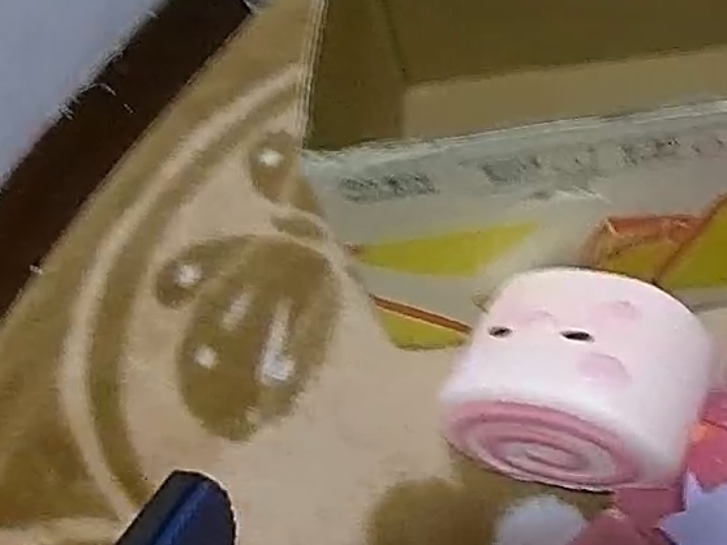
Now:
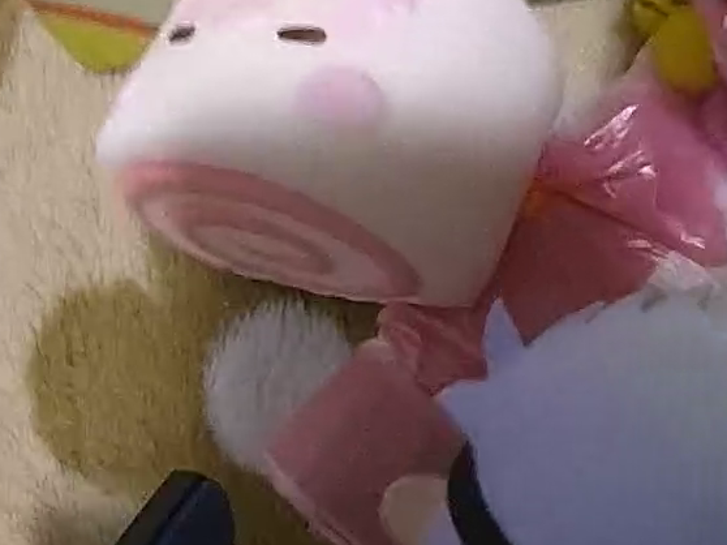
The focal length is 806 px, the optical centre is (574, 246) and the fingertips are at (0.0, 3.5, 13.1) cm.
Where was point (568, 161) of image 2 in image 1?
[720, 405]
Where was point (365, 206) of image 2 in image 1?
[613, 429]
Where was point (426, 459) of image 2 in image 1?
out of view
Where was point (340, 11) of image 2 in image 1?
[595, 321]
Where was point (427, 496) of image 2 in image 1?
out of view
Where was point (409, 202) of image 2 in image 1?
[637, 427]
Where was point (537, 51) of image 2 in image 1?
[702, 343]
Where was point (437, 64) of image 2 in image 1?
[650, 351]
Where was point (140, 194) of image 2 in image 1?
[469, 422]
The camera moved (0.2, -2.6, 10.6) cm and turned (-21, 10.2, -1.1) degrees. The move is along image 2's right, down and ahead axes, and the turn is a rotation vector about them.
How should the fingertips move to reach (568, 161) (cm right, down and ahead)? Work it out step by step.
Match in image 1: (720, 405)
Lens distortion: too large to triangulate
Depth by eye ~ 14.9 cm
Right of the camera = (x - centre x) * depth / focal length = (568 - 574) * 14.9 / 806 = -0.1 cm
Down from the camera = (y - centre y) * depth / focal length = (161 - 246) * 14.9 / 806 = -1.6 cm
From the fingertips = (right, down, depth) - fingertips = (-0.1, -1.6, 14.9) - (0.0, 3.5, 13.1) = (-0.1, -5.1, 1.8) cm
Is that point where the fingertips would close? no
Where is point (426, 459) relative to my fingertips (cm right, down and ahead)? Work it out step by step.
Match in image 1: out of view, so can't triangulate
Depth by eye ~ 12.5 cm
Right of the camera = (x - centre x) * depth / focal length = (426 - 574) * 12.5 / 806 = -2.3 cm
Down from the camera = (y - centre y) * depth / focal length = (459 - 246) * 12.5 / 806 = 3.3 cm
From the fingertips = (right, down, depth) - fingertips = (-2.3, 3.3, 12.5) - (0.0, 3.5, 13.1) = (-2.3, -0.2, -0.6) cm
Is that point where the fingertips would close? maybe
